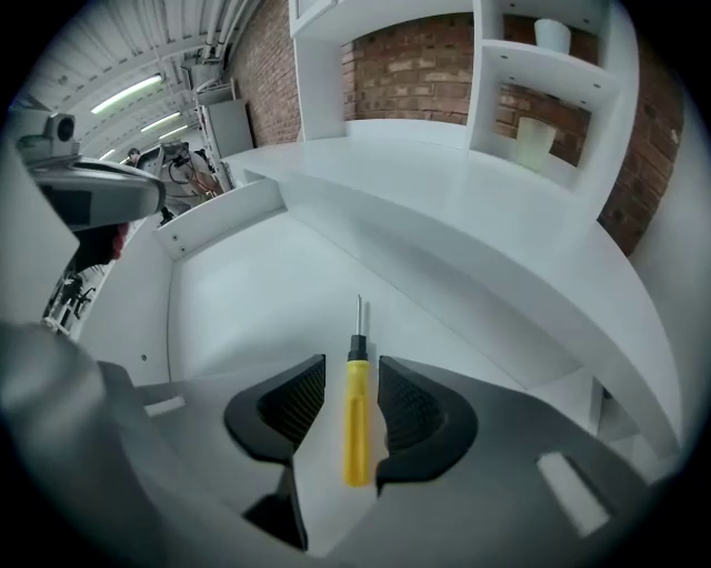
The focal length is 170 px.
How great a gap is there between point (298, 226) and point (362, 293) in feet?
0.651

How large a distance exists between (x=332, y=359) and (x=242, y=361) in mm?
91

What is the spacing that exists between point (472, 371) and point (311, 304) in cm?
17.4

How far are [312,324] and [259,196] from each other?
0.325m

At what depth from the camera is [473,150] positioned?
26.2 cm

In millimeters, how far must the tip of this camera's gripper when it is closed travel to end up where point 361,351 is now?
29

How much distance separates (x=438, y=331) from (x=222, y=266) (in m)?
0.318

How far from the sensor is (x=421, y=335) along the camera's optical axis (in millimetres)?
150

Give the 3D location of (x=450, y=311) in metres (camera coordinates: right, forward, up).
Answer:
(0.083, 0.134, -0.029)

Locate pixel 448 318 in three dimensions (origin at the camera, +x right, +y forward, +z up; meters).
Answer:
(0.085, 0.142, -0.037)

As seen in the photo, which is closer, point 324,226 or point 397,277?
point 397,277

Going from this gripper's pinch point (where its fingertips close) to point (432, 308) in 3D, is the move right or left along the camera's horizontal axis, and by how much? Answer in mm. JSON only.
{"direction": "right", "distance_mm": 81}

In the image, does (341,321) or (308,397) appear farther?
(341,321)

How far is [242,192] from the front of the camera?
29.2cm

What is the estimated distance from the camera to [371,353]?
142 millimetres

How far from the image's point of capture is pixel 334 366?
0.444 ft

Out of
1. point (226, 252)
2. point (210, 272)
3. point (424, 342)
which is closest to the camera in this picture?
point (424, 342)

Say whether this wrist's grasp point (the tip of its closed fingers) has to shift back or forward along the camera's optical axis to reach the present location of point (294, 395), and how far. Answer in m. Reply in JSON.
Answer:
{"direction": "back", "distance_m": 0.041}

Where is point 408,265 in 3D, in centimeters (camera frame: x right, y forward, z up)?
(4.8, 15.0, 1.2)

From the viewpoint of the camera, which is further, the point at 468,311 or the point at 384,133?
the point at 384,133

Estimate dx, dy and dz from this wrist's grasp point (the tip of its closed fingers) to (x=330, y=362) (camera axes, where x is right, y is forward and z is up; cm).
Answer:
(-1.6, 3.2, -2.1)

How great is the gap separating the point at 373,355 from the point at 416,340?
0.140ft

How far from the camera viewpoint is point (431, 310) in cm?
15.5

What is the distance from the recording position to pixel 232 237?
0.953ft

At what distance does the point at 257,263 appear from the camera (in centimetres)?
23.4

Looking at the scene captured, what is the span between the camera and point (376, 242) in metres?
0.170

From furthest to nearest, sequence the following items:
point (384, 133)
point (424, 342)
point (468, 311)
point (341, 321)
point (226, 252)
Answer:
point (384, 133), point (226, 252), point (341, 321), point (424, 342), point (468, 311)
